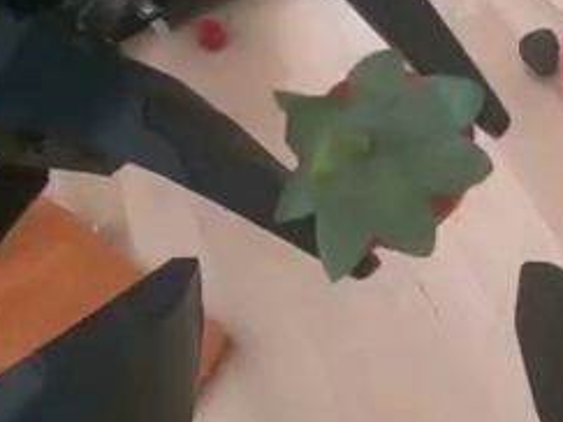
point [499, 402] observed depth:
36.1 cm
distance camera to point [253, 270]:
46.0 cm
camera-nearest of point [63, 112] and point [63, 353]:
point [63, 353]
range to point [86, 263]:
50.0 cm
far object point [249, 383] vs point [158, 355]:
point [249, 383]
